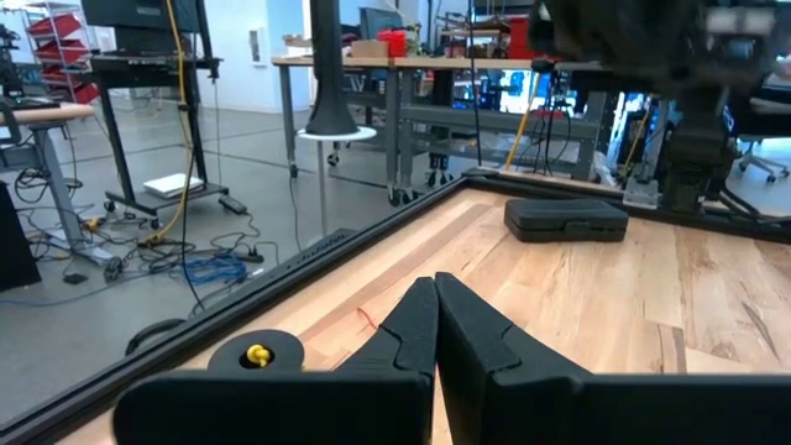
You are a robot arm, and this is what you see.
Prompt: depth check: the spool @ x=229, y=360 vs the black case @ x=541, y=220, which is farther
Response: My answer is the black case.

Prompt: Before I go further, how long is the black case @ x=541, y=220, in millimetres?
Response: It measures roughly 167 millimetres.

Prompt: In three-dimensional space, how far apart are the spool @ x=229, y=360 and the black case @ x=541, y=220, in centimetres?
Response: Approximately 43.1 centimetres.

